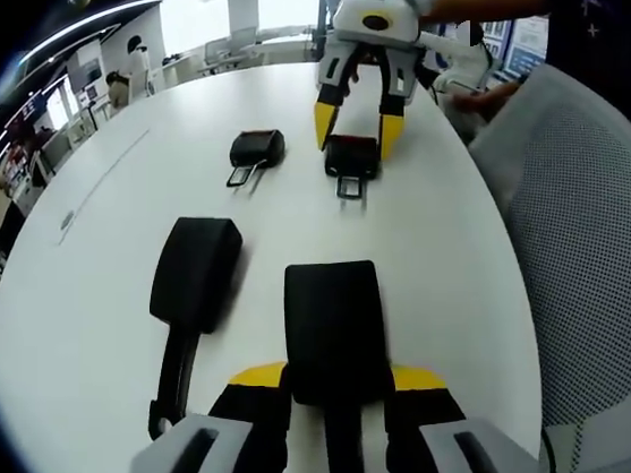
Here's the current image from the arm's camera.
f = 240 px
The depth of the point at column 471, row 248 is 16.4 cm.
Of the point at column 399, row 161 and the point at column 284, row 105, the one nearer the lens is the point at column 399, row 161.
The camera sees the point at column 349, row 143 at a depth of 21.3 cm.
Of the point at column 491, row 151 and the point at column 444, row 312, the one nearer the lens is the point at column 444, row 312.
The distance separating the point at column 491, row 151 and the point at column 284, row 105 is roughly 31.0 cm.
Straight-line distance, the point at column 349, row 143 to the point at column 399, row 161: 6.1 cm.
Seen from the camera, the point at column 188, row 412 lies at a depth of 10.1 cm.
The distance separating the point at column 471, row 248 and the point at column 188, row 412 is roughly 23.5 cm.
